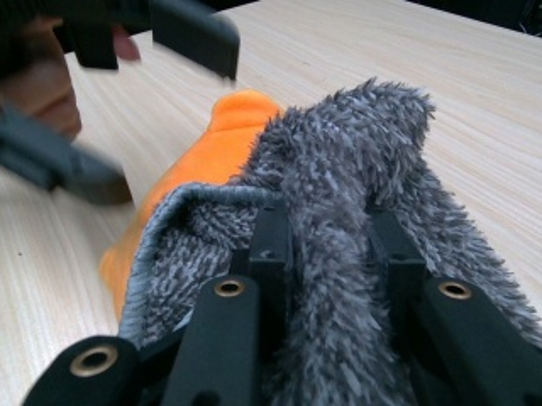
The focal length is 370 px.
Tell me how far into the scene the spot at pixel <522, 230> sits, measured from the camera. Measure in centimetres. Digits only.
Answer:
22.3
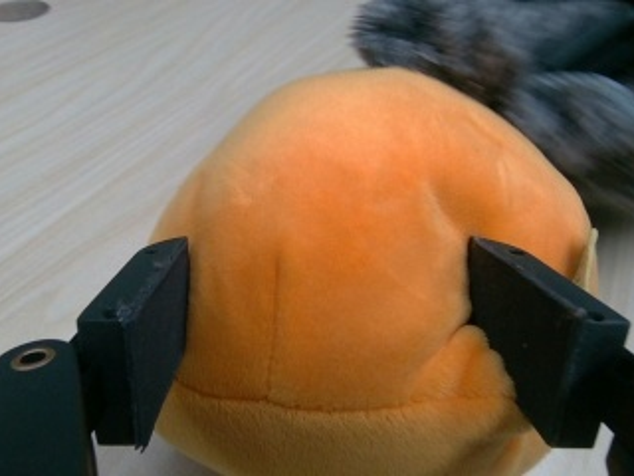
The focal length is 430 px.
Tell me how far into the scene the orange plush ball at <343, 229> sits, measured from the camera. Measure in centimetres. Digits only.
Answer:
9.1
